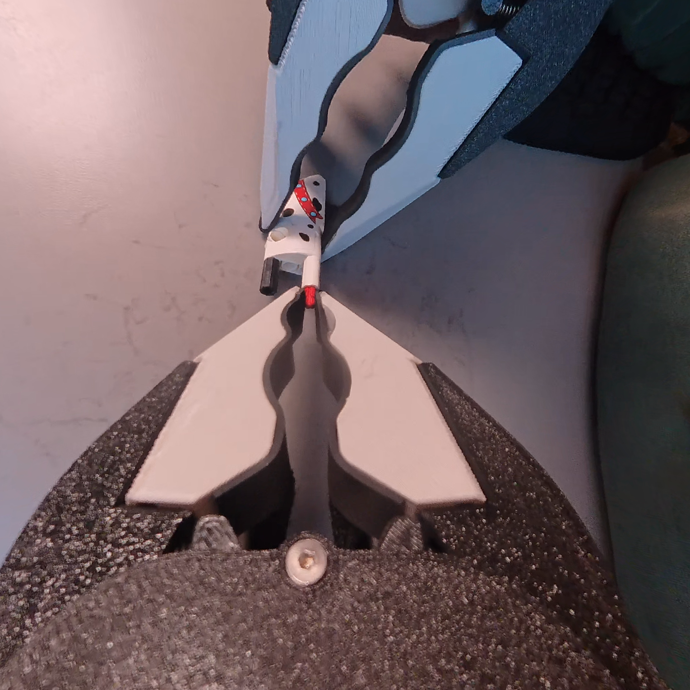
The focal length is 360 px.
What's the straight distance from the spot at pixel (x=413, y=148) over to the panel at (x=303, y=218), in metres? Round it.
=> 0.06 m
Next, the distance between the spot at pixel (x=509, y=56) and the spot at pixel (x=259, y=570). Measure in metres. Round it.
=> 0.15 m
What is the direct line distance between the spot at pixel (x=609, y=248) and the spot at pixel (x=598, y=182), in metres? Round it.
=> 0.05 m
